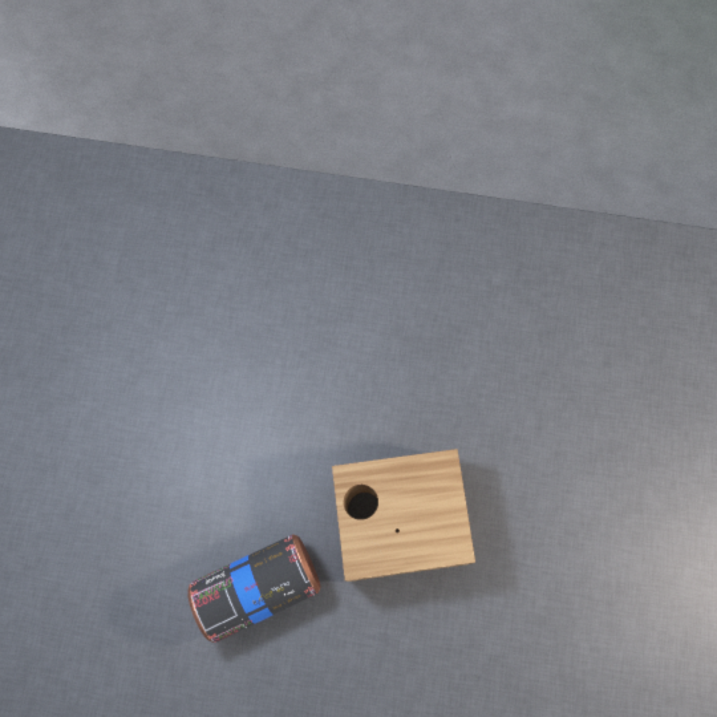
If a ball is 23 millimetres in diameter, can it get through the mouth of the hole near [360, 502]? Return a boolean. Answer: true
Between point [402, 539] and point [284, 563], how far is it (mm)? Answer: 121 millimetres
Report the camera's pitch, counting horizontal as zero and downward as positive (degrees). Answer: 74°
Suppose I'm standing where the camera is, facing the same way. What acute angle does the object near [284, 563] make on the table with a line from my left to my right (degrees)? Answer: 24°
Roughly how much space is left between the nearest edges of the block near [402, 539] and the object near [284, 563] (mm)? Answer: 29 millimetres
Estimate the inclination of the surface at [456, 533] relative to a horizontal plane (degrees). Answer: 0°
